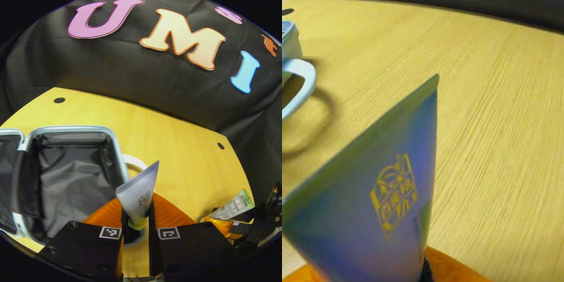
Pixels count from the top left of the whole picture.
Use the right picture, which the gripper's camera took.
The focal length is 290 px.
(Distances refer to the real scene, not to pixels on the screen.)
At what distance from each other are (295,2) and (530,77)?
0.652m

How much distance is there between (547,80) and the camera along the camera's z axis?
367 millimetres

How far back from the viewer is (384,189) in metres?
0.076

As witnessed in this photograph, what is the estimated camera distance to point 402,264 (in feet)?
0.312

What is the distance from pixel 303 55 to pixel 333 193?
0.433 m

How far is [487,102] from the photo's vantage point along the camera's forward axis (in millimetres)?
331

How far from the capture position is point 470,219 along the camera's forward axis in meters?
0.226

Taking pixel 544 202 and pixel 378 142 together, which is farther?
pixel 544 202

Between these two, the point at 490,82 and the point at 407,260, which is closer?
the point at 407,260

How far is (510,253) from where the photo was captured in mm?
203

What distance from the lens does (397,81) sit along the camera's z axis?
14.15 inches

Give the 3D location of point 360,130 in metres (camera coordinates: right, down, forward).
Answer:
(-0.066, -0.013, 0.299)

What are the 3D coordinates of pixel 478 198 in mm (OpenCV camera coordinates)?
(49, 56, 240)

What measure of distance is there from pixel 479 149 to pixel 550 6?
0.389 meters

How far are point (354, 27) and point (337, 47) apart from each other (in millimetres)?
88

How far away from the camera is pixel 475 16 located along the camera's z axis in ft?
1.698

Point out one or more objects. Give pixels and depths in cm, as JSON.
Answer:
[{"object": "blue-green tube", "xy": [369, 210], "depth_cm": 7.2}]

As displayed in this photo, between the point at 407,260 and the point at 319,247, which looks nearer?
the point at 319,247
